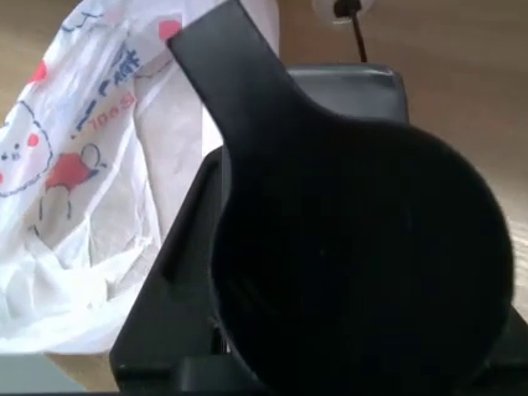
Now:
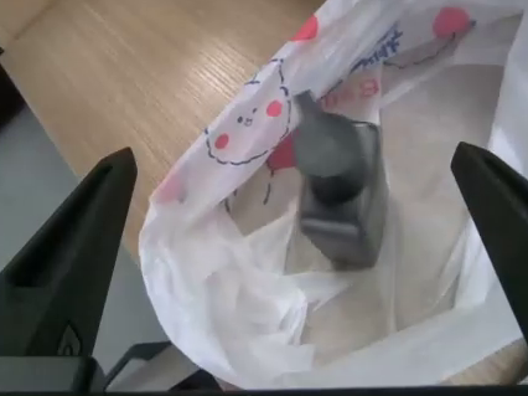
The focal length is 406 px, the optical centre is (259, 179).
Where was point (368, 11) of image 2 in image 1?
[91, 43]
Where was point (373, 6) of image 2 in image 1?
[94, 38]
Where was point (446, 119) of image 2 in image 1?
[184, 106]
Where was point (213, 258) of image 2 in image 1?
[21, 274]
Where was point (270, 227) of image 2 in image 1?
[74, 235]
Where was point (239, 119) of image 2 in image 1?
[3, 157]
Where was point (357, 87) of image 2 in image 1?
[119, 102]
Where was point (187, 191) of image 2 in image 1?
out of view
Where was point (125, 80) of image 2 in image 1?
out of view
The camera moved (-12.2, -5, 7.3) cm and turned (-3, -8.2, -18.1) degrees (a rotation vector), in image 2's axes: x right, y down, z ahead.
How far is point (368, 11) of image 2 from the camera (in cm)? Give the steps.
In image 1: (91, 43)
Lens distortion: small
Corrected for the turn = (91, 43) rotated by (3, 8.2, 18.1) degrees = (204, -11)
Disparity in x = 204 − 368 = -164 px
Pixels from centre = 204 − 259 = -55 px
Depth = (focal length × move right − pixels from centre × move ahead) ÷ disparity = (406 × (-12.2) − (-55) × 7.3) ÷ (-164) = (-4953.2 − (-401.5)) ÷ (-164) = -4551.7 ÷ (-164) = 27.8 cm
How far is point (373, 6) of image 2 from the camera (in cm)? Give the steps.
In image 1: (94, 38)
Lens distortion: small
Corrected for the turn = (94, 38) rotated by (3, 8.2, 18.1) degrees = (208, -15)
Disparity in x = 208 − 373 = -165 px
Pixels from centre = 208 − 259 = -51 px
Depth = (focal length × move right − pixels from centre × move ahead) ÷ disparity = (406 × (-12.2) − (-51) × 7.3) ÷ (-165) = (-4953.2 − (-372.3)) ÷ (-165) = -4580.9 ÷ (-165) = 27.8 cm
